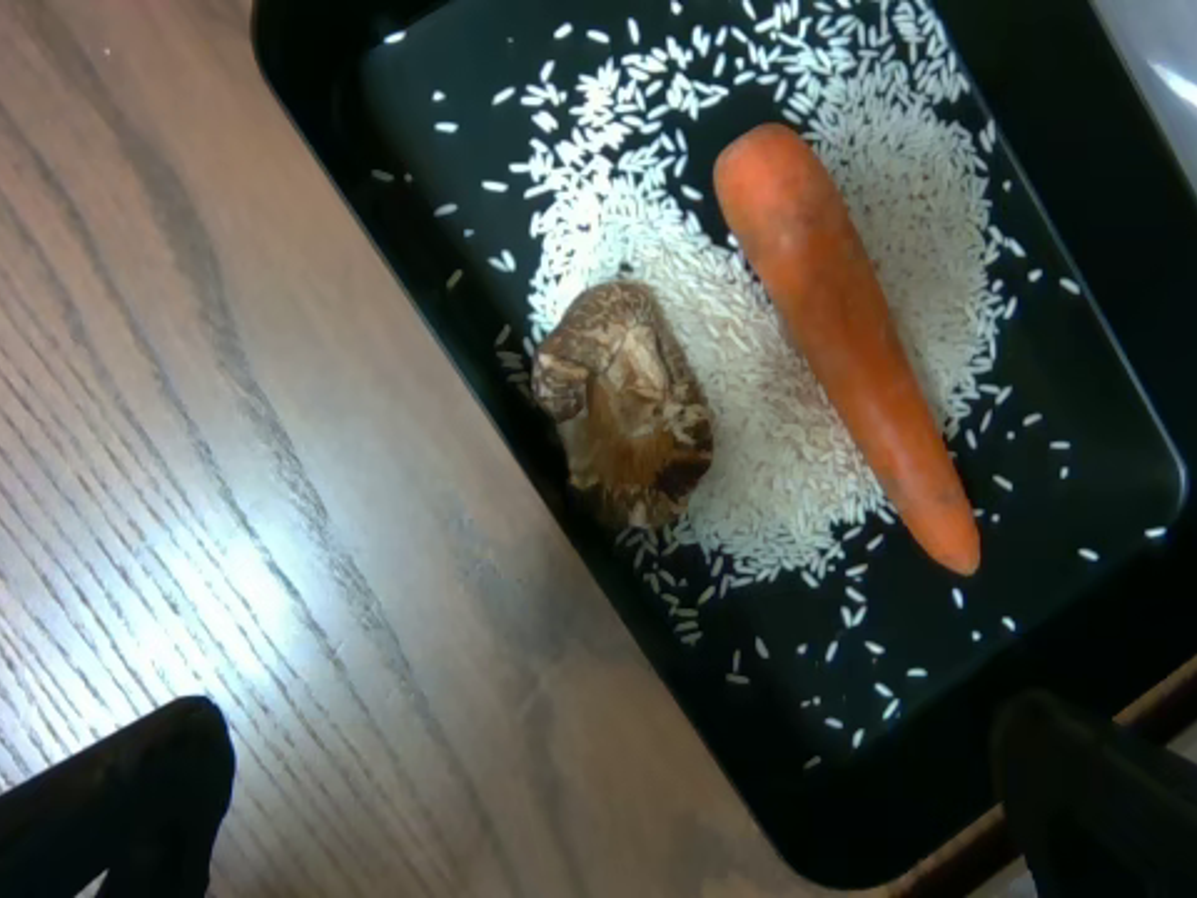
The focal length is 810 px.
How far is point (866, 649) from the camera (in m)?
0.246
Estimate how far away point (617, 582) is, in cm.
23.5
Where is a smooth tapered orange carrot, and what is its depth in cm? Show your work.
Location: (784, 203)
Opposite edges: (744, 135), (978, 564)
Span in pixels = √((978 − 744)² + (564 − 135)²) = 489 px
Actual span ≈ 13.7 cm
Depth = focal length × actual span ÷ span in pixels = 810 × 13.7 ÷ 489 = 22.7 cm
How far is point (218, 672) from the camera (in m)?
0.225
